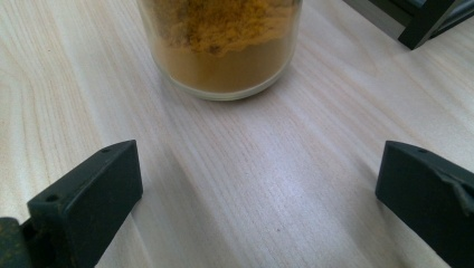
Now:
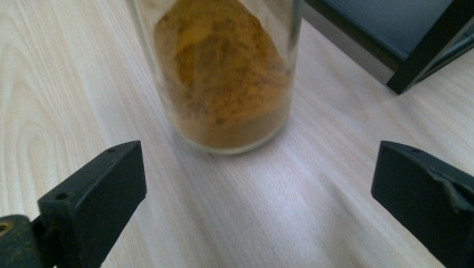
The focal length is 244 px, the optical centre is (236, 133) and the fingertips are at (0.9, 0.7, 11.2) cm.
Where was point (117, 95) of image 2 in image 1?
[98, 42]
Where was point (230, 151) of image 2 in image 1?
[224, 96]
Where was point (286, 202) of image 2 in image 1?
[288, 156]
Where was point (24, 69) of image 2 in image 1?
out of view
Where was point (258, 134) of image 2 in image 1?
[257, 73]
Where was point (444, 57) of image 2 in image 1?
[457, 13]
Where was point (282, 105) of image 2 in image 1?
[286, 35]
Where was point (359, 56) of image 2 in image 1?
[367, 11]
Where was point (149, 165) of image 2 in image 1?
[130, 114]
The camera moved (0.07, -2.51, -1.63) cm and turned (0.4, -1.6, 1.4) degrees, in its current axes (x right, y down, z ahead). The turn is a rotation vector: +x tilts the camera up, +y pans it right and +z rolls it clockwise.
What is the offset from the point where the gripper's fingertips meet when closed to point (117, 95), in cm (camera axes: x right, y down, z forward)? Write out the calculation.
Same point in image 1: (98, 42)
Lens distortion: small
Without the rotation = (98, 42) rotated by (-0.4, 1.6, -1.4) degrees = (105, 49)
Disparity in y = 49 − 95 = -46 px
Pixels from centre = 49 − 133 = -84 px
Depth = (focal length × move down − pixels from centre × move ahead) ÷ disparity = (244 × (-2.51) − (-84) × (-1.63)) ÷ (-46) = (-612.44 − 136.92) ÷ (-46) = -749.36 ÷ (-46) = 16.3 cm
Right of the camera = (x − centre x) × depth ÷ focal length = (117 − 236) × 16.3 ÷ 244 = -7.9 cm
Down from the camera = (y − centre y) × depth ÷ focal length = (95 − 133) × 16.3 ÷ 244 = -2.5 cm
Offset = (right, down, depth) − fingertips = (-7.9, -2.5, 16.3) − (0.9, 0.7, 11.2) = (-8.8, -3.2, 5.1) cm
Would closing now pinch that exact spot? no
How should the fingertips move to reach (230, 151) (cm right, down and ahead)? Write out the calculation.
Same point in image 1: (224, 96)
Lens distortion: small
Without the rotation = (224, 96) rotated by (-0.4, 1.6, -1.4) degrees = (230, 98)
Disparity in y = 98 − 151 = -53 px
Pixels from centre = 98 − 133 = -35 px
Depth = (focal length × move down − pixels from centre × move ahead) ÷ disparity = (244 × (-2.51) − (-35) × (-1.63)) ÷ (-53) = (-612.44 − 57.05) ÷ (-53) = -669.49 ÷ (-53) = 12.6 cm
Right of the camera = (x − centre x) × depth ÷ focal length = (230 − 236) × 12.6 ÷ 244 = -0.3 cm
Down from the camera = (y − centre y) × depth ÷ focal length = (151 − 133) × 12.6 ÷ 244 = 0.9 cm
Offset = (right, down, depth) − fingertips = (-0.3, 0.9, 12.6) − (0.9, 0.7, 11.2) = (-1.2, 0.2, 1.4) cm
Would closing now pinch that exact spot? maybe
